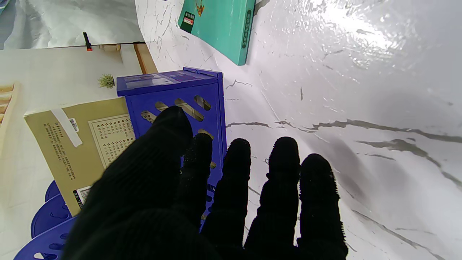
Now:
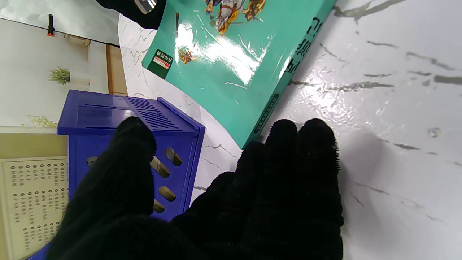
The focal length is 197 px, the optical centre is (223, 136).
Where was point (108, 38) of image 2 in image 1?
[133, 38]
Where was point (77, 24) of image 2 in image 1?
[106, 35]
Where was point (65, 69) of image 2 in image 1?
[109, 75]
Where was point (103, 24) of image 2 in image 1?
[126, 28]
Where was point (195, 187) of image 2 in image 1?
[226, 125]
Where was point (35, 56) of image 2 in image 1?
[84, 70]
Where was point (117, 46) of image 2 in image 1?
[143, 42]
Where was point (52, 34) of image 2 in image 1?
[90, 48]
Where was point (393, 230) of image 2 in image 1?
[354, 76]
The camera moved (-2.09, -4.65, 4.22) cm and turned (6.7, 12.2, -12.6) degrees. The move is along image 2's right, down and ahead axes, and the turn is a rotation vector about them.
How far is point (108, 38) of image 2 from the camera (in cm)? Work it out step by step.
In image 1: (133, 38)
Lens distortion: small
With the camera's turn undone = (133, 38) rotated by (-6.7, -12.2, 12.6) degrees = (108, 33)
Disparity in y = 33 - 38 = -5 px, too small to triangulate
Estimated depth ≈ 188.3 cm
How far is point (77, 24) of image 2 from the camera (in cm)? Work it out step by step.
In image 1: (106, 35)
Lens distortion: small
With the camera's turn undone = (106, 35) rotated by (-6.7, -12.2, 12.6) degrees = (77, 21)
Disparity in y = 21 - 24 = -3 px, too small to triangulate
Estimated depth ≈ 179.4 cm
